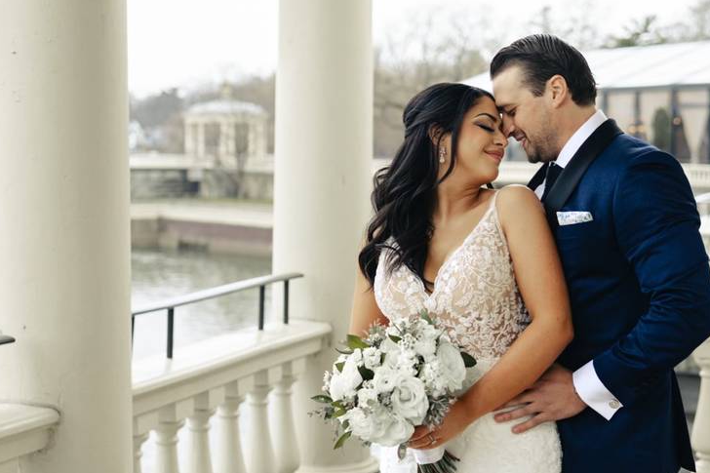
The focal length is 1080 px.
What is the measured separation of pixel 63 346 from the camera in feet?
10.8

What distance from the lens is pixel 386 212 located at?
275 cm

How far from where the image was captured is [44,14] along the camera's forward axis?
10.3 ft

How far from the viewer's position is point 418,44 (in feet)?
180

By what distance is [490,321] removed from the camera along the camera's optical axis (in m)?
2.64

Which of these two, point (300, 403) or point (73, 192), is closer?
point (73, 192)

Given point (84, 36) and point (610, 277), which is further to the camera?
point (84, 36)

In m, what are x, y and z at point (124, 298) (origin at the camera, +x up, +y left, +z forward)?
(-0.20, 0.74, 3.46)

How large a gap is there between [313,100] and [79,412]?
226 cm

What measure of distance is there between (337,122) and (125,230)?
1.91 meters

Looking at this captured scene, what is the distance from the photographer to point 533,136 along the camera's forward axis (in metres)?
2.66

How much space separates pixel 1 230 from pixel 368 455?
2.64 m

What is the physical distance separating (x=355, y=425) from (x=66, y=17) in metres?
1.55

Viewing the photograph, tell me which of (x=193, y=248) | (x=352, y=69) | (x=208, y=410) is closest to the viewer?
(x=208, y=410)

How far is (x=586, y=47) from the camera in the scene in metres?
55.3

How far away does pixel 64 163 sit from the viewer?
10.6ft

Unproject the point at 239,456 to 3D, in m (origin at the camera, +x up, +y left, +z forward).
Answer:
(-0.94, 0.49, 4.60)

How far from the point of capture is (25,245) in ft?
10.6

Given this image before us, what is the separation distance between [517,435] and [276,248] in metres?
2.80

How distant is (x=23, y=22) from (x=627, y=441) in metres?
2.05

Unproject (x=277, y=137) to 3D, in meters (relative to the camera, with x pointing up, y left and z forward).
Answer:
(0.48, 0.38, 5.23)

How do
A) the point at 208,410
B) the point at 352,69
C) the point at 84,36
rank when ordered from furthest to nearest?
1. the point at 352,69
2. the point at 208,410
3. the point at 84,36
